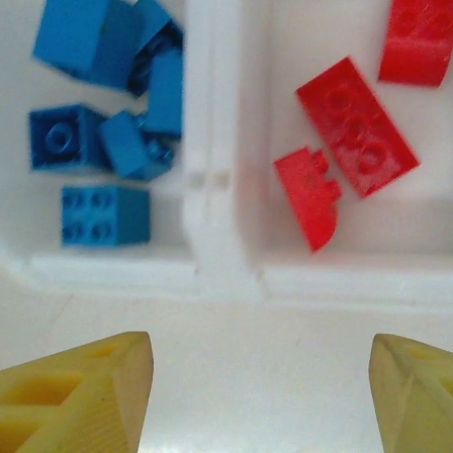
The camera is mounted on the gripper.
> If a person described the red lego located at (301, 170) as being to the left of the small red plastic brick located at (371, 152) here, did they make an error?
no
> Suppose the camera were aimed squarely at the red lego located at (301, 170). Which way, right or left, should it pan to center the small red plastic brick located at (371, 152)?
right
